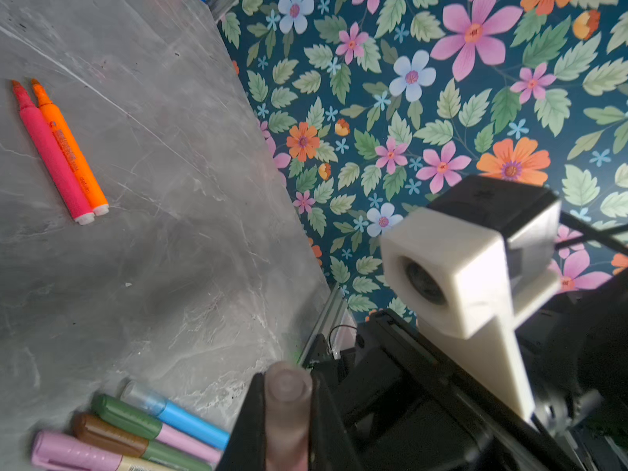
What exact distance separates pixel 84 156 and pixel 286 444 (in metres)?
0.309

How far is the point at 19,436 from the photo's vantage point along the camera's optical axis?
0.150 metres

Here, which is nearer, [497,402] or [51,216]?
[497,402]

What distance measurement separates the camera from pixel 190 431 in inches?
9.41

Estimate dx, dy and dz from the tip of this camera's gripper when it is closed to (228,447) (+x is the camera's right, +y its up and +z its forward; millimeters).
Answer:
(-11, 5, -33)

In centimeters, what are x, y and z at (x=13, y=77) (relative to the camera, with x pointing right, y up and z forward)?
(-26.3, 13.0, 20.8)

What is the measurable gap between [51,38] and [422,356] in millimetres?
422

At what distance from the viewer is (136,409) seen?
20.6cm

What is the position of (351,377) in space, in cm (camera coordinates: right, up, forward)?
(1.7, -6.4, 12.7)

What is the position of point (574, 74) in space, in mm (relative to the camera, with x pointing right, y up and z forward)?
(458, 266, 515)

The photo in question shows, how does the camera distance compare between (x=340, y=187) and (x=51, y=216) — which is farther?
(x=340, y=187)

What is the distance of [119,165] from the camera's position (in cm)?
27.1

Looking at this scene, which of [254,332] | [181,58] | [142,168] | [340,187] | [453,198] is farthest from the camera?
[340,187]

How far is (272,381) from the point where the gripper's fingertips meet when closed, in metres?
0.017

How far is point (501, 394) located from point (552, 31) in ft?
2.156

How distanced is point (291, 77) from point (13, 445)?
712 mm

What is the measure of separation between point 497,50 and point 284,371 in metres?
0.681

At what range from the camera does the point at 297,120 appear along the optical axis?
2.206 ft

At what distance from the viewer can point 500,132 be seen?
566mm

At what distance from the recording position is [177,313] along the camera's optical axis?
278 millimetres

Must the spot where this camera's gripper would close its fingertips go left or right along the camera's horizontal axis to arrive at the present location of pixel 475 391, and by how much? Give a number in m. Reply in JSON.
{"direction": "right", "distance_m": 0.077}

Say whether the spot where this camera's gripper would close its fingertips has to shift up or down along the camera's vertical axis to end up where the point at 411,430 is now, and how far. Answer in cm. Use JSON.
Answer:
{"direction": "down", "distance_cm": 1.9}

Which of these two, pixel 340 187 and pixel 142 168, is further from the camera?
pixel 340 187

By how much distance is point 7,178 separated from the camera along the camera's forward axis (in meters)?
0.184

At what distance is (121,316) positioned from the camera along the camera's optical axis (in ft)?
0.739

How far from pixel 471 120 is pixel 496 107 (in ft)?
0.141

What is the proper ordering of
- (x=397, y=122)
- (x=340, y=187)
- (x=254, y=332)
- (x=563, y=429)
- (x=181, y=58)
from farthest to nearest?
(x=340, y=187)
(x=397, y=122)
(x=181, y=58)
(x=254, y=332)
(x=563, y=429)
